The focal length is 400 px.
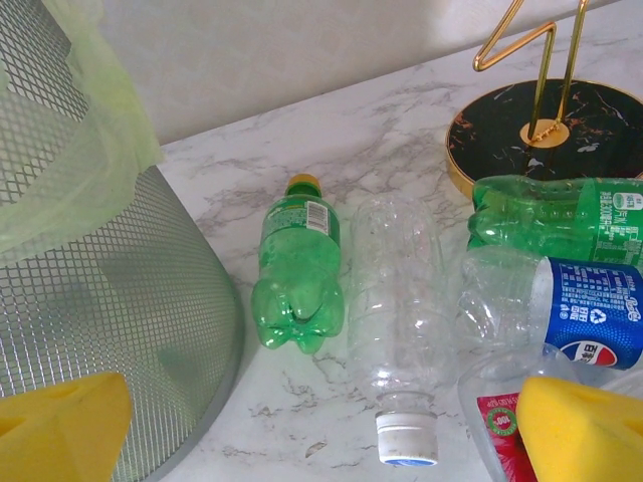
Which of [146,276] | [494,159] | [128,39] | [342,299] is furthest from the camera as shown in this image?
[128,39]

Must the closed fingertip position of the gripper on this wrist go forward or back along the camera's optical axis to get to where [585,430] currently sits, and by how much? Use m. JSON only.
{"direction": "back", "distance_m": 0.022}

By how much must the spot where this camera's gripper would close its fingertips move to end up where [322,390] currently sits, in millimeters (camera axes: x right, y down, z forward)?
(0, 61, 170)

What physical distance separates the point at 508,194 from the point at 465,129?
125 millimetres

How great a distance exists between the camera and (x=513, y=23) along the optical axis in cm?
45.7

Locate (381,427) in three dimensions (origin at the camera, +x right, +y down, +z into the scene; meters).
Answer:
(0.031, 0.095, 0.204)

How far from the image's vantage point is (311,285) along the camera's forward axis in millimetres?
252

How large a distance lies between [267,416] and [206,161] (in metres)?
0.31

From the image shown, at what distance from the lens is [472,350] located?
0.25 meters

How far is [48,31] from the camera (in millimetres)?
148

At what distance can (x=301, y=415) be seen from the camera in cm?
25.7

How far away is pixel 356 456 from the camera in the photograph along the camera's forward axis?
23.3 centimetres

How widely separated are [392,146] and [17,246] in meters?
0.33

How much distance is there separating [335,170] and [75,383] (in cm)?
33.3

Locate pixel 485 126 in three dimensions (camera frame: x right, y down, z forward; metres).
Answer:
(0.144, -0.103, 0.344)

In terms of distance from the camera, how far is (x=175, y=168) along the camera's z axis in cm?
47.5

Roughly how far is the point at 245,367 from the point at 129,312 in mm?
118

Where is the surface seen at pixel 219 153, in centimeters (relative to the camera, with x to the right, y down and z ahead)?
(-12.0, -10.8, 46.8)

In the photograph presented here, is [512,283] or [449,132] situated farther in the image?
[449,132]

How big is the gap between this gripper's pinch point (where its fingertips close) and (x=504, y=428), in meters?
0.13

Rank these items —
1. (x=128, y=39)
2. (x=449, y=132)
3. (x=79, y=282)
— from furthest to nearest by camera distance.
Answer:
(x=128, y=39), (x=449, y=132), (x=79, y=282)

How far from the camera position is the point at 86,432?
0.257ft

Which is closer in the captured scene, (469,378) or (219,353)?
(469,378)

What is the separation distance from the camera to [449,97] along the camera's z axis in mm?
414

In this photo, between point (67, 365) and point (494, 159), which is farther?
point (494, 159)

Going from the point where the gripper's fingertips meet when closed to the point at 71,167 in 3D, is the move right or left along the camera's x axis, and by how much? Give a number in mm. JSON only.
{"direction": "left", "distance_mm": 90}

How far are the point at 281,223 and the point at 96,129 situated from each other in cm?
15.0
